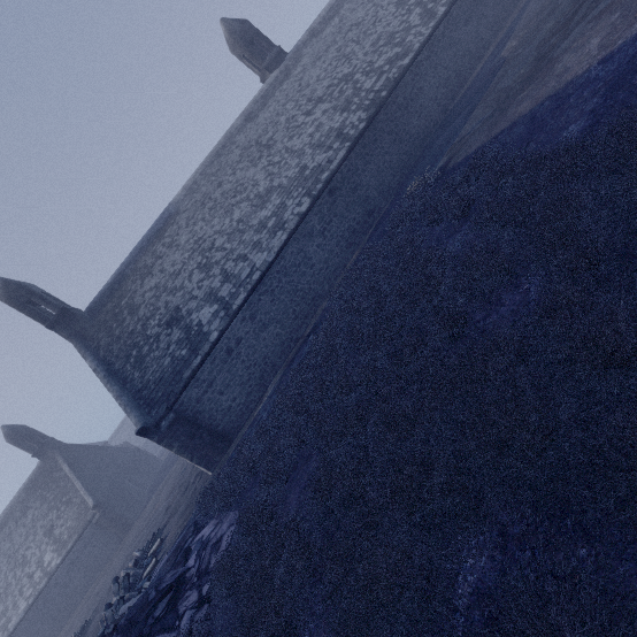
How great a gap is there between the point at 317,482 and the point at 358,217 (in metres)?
13.4

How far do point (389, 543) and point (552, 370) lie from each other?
234cm

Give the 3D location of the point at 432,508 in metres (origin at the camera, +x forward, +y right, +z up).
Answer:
(3.32, 1.06, -1.76)

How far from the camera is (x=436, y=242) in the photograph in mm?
8493

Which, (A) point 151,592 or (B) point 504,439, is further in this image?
(A) point 151,592

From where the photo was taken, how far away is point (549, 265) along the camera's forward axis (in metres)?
3.98

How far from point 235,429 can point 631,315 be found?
14506 mm

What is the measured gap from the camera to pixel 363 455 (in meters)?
4.93

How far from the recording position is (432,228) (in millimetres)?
9315

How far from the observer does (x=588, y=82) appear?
662 cm

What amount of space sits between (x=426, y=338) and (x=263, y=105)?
21345 mm

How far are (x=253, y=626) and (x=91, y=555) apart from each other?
102 feet

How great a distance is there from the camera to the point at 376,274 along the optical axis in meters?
9.83

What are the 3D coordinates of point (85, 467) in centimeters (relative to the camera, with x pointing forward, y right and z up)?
(3233, -1985, -1276)

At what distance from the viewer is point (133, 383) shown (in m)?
15.9

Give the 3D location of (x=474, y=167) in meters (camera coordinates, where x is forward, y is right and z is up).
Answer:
(8.05, 3.46, 3.35)

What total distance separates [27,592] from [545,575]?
38.5m

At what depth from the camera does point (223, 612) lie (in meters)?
6.58

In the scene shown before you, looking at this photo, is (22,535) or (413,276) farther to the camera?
(22,535)

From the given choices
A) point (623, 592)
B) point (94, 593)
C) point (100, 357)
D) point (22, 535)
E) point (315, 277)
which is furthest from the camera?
point (22, 535)

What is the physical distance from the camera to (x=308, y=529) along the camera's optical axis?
541cm

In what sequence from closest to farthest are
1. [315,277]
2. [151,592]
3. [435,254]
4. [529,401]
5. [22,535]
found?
[529,401]
[435,254]
[151,592]
[315,277]
[22,535]

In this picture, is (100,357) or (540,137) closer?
(540,137)
